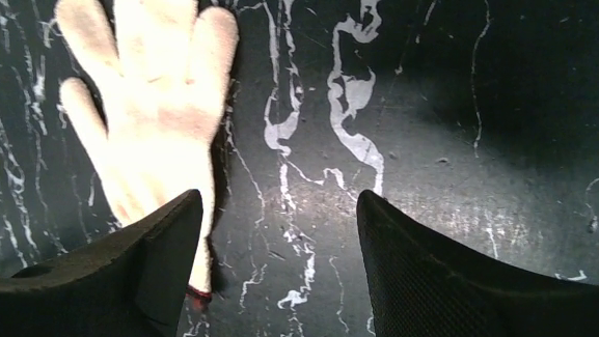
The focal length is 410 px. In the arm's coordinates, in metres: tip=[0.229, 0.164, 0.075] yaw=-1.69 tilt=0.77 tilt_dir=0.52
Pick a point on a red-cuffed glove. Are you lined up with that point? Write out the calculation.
Red-cuffed glove: at (156, 110)
Where the gripper would land, going straight down: (345, 156)
Offset right in the picture ~ -0.113 m
Offset up in the picture ~ 0.015 m
Picture right, in the arm's axes = (cos(yaw), sin(yaw)) = (cos(-1.69), sin(-1.69)) = (-0.119, -0.993)
Picture up, in the arm's axes = (-sin(yaw), cos(yaw)) = (0.993, -0.119)
Move = offset right * picture right + offset up * picture up = -0.113 * (-0.119, -0.993) + 0.015 * (0.993, -0.119) = (0.028, 0.110) m
Goal = tip + move = (0.229, 0.164) + (0.028, 0.110) = (0.257, 0.274) m
Length of the move = sqrt(0.028**2 + 0.110**2) = 0.114 m
Lined up (within 0.02 m)? 0.114 >= 0.02, so no
